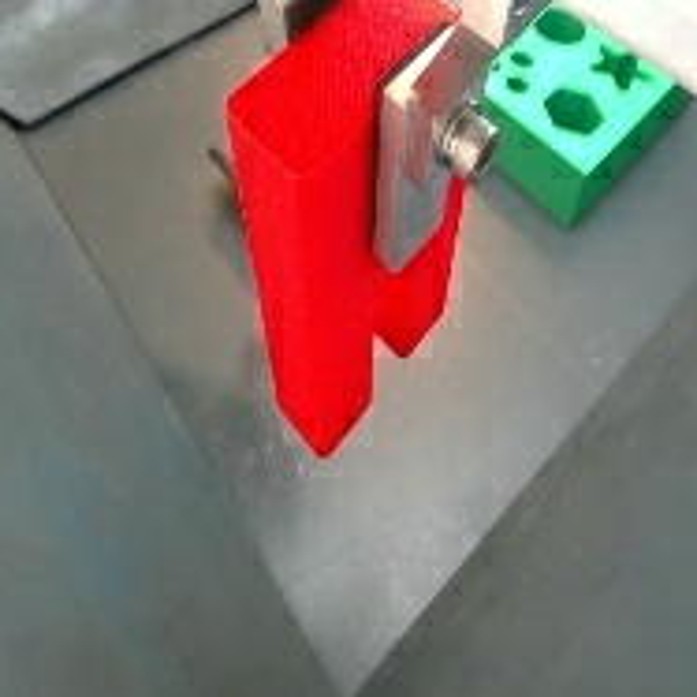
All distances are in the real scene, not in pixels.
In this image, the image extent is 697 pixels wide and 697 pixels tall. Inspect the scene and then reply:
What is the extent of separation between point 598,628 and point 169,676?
7.93 inches

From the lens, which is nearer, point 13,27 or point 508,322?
point 508,322

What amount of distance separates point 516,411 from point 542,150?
0.585 feet

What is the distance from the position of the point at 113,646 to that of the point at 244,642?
0.237 ft

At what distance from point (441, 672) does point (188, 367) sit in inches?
9.59

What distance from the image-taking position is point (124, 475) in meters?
0.34

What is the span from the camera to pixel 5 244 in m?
0.42

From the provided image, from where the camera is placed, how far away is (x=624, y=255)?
498mm

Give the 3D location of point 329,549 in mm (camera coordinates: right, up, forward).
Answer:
(-12, -98, 384)

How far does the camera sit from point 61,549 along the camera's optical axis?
284 mm

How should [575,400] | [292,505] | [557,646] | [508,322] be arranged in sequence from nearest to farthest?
[557,646], [292,505], [575,400], [508,322]

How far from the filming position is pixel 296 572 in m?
0.38

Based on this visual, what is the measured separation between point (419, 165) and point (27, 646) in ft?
0.76

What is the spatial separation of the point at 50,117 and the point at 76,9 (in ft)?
0.29

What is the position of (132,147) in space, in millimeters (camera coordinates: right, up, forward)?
(-211, 147, 551)

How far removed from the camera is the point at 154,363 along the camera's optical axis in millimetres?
443

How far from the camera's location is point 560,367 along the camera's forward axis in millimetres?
448

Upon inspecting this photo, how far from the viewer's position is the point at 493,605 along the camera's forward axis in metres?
0.33

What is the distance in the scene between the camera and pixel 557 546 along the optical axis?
0.34 metres

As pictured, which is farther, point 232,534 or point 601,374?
point 601,374

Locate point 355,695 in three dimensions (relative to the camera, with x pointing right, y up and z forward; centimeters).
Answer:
(0.4, -14.9, 34.4)

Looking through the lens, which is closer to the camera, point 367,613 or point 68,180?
point 367,613

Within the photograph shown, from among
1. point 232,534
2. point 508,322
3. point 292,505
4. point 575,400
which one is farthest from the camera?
point 508,322
